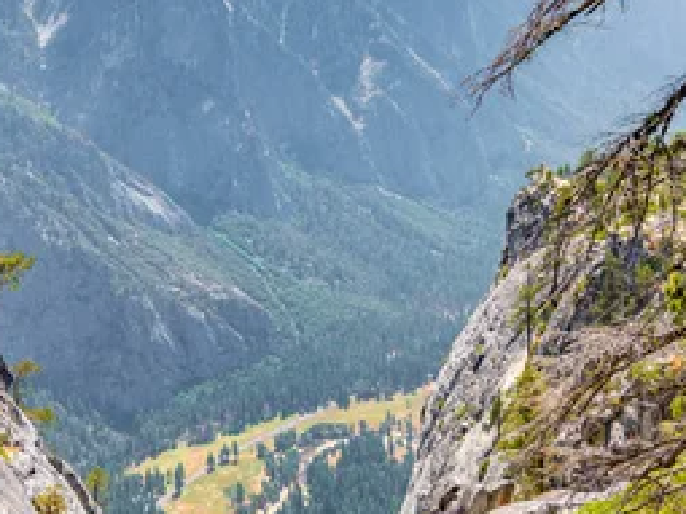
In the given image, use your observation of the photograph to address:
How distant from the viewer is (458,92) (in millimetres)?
8723

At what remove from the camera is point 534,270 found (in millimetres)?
9105

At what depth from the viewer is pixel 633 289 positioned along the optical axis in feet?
32.2

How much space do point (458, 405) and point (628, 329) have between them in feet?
157

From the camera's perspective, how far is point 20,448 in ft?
173

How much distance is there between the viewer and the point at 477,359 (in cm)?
6142

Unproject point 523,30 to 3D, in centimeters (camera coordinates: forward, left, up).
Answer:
(868, -160, 203)

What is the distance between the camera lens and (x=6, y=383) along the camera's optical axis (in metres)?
67.9

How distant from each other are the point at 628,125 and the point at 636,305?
189 centimetres

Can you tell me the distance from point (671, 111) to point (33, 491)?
156 ft

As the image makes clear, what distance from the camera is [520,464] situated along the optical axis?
10.1 m

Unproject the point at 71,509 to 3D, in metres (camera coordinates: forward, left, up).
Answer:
(54.63, 15.68, -14.53)

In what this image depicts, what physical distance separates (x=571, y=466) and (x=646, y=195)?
2.94 meters

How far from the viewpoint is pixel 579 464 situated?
35.5 feet

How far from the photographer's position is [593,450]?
387 inches

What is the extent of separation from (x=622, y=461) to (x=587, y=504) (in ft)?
31.4

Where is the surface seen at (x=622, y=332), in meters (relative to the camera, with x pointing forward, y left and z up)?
(9.58, -2.70, -0.72)
